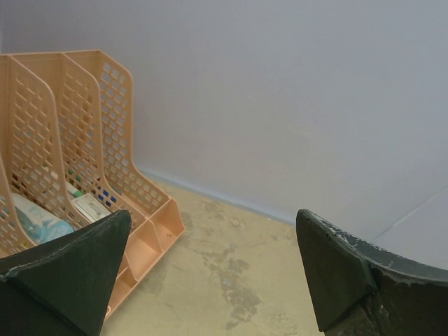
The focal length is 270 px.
gripper lateral delta to the orange plastic file organizer @ <95, 124> (millimetres):
left by 214
the orange plastic file organizer @ <95, 124> ahead of fingertips along the gripper's pointing direction (millimetres):
288
